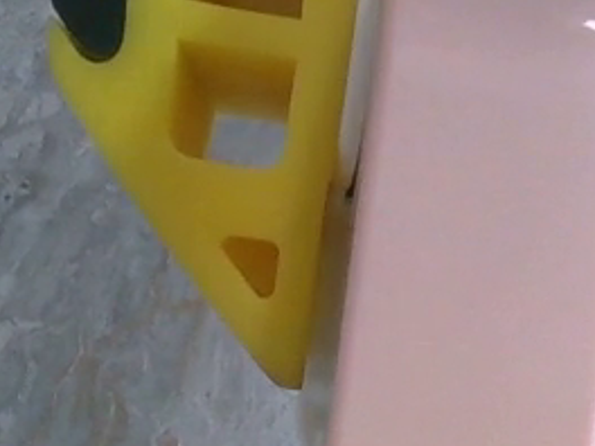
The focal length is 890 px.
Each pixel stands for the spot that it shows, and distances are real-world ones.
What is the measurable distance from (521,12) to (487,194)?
0.014 metres

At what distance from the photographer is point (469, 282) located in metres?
0.067

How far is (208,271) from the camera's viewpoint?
8.2 cm

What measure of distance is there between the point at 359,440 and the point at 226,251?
0.072ft

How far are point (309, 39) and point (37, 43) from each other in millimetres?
305

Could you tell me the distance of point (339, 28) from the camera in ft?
0.246

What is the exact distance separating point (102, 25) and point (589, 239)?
0.043 meters

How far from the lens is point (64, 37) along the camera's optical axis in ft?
0.255

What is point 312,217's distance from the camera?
79mm

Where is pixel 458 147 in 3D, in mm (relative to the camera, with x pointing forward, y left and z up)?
(67, -12, 6)

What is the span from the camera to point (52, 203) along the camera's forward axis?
1.051ft

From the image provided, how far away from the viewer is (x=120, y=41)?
76 mm

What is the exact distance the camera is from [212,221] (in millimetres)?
80

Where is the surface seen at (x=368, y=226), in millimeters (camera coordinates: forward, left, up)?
(68, -6, 0)

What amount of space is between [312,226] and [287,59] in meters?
0.015

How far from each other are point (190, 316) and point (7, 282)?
63 millimetres

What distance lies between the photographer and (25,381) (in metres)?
0.288

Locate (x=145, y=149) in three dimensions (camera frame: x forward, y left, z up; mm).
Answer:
(79, 13, 6)
